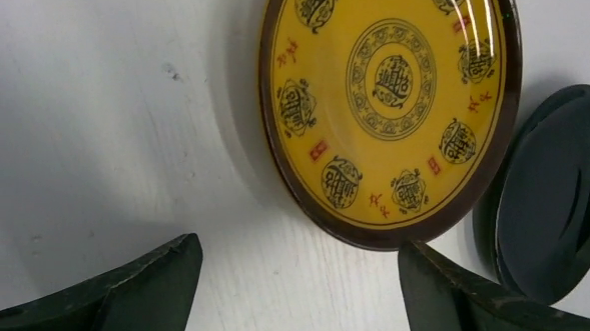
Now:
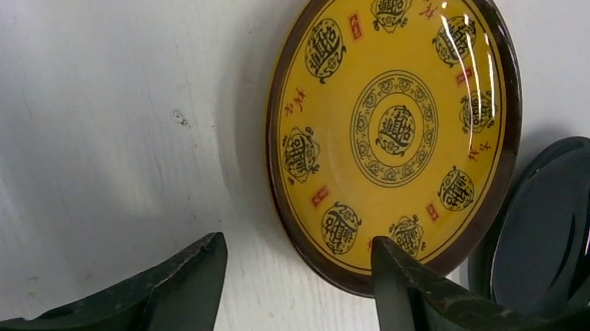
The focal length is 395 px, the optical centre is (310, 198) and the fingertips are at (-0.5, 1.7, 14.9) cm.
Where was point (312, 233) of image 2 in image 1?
[312, 188]
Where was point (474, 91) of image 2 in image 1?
[472, 39]
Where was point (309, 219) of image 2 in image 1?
[309, 174]
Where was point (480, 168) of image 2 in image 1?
[481, 119]
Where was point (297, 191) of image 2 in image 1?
[294, 145]
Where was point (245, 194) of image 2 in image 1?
[243, 150]
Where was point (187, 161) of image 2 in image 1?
[182, 117]
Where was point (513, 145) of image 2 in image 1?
[514, 95]
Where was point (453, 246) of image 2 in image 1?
[456, 199]
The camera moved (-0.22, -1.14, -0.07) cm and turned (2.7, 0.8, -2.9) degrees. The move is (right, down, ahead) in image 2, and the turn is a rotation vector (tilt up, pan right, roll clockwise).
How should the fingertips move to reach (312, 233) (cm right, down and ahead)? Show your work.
Match in image 1: (312, 188)
Lens distortion: small
Corrected for the turn = (312, 188) rotated by (-2.7, -0.8, 2.9) degrees = (307, 207)
Parallax in y = 207 − 233 = -26 px
Pixels from centre = 207 − 198 = 9 px
Depth = (focal length × move down − pixels from centre × move ahead) ÷ parallax = (395 × (-1.14) − 9 × (-0.07)) ÷ (-26) = (-450.3 − (-0.63)) ÷ (-26) = -449.67 ÷ (-26) = 17.3 cm
Right of the camera = (x − centre x) × depth ÷ focal length = (312 − 310) × 17.3 ÷ 395 = 0.1 cm
Down from the camera = (y − centre y) × depth ÷ focal length = (233 − 198) × 17.3 ÷ 395 = 1.5 cm
Offset = (right, down, depth) − fingertips = (0.1, 1.5, 17.3) − (-0.5, 1.7, 14.9) = (0.6, -0.2, 2.4) cm
If I closed now, would that point be between the fingertips? no
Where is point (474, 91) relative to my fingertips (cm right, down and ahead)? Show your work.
Match in image 1: (472, 39)
Lens distortion: small
Corrected for the turn = (472, 39) rotated by (-2.7, -0.8, 2.9) degrees = (470, 69)
Parallax in y = 69 − 91 = -22 px
Pixels from centre = 69 − 198 = -129 px
Depth = (focal length × move down − pixels from centre × move ahead) ÷ parallax = (395 × (-1.14) − (-129) × (-0.07)) ÷ (-22) = (-450.3 − 9.03) ÷ (-22) = -459.33 ÷ (-22) = 20.9 cm
Right of the camera = (x − centre x) × depth ÷ focal length = (474 − 310) × 20.9 ÷ 395 = 8.7 cm
Down from the camera = (y − centre y) × depth ÷ focal length = (91 − 198) × 20.9 ÷ 395 = -5.7 cm
Offset = (right, down, depth) − fingertips = (8.7, -5.7, 20.9) − (-0.5, 1.7, 14.9) = (9.2, -7.4, 6.0) cm
If I closed now, would that point be between the fingertips? no
